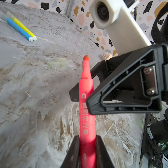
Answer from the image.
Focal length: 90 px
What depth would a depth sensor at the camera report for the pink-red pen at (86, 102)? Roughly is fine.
0.08 m, roughly.
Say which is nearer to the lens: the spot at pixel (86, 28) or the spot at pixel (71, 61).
The spot at pixel (71, 61) is nearer the lens.
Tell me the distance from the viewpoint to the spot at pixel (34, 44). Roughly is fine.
The spot at pixel (34, 44) sits about 0.34 m away.
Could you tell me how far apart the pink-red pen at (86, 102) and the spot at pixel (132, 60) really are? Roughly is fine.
It comes to 0.06 m.
